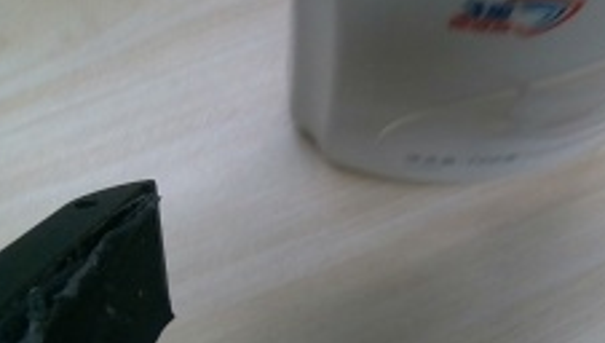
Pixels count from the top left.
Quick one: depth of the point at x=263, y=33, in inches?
I'd say 8 inches.

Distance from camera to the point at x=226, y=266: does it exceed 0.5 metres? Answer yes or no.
No.

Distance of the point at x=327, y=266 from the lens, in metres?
I'd estimate 0.19 metres.

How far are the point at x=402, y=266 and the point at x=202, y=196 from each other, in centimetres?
roughly 7 centimetres

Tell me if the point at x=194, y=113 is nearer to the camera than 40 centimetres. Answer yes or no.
Yes.

